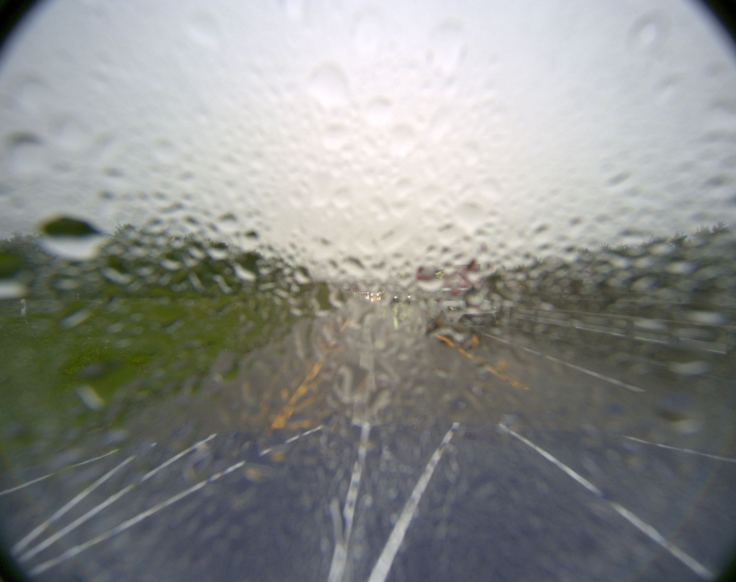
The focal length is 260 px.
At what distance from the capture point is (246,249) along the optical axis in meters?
62.4

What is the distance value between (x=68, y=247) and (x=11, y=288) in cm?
980

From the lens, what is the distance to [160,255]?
42492 mm

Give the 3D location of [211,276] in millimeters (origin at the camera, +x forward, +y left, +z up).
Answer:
(49712, 30425, 3333)

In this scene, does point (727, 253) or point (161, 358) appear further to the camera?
point (727, 253)

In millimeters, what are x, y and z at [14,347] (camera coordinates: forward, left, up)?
(7599, 10453, -1577)

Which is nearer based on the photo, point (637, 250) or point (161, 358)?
point (161, 358)

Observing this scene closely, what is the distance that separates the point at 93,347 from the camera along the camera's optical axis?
7523mm

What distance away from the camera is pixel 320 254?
16.6 m

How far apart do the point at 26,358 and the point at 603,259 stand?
5718 centimetres

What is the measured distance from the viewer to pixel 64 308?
46.8ft

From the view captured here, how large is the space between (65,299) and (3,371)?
5118cm

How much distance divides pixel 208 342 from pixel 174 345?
0.99m

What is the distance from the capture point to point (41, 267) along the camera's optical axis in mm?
48730

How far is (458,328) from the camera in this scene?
32.1ft

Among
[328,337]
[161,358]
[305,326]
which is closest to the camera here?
[161,358]

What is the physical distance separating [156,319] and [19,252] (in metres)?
56.0

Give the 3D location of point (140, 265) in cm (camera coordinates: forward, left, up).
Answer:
(4186, 3699, 464)

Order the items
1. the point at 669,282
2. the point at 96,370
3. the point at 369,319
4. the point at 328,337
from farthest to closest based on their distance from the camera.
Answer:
the point at 669,282, the point at 369,319, the point at 328,337, the point at 96,370

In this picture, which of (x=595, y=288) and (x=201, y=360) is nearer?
(x=201, y=360)

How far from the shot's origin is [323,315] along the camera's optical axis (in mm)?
18970

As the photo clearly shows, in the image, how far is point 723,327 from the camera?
929 cm

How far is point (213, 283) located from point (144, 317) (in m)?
41.9
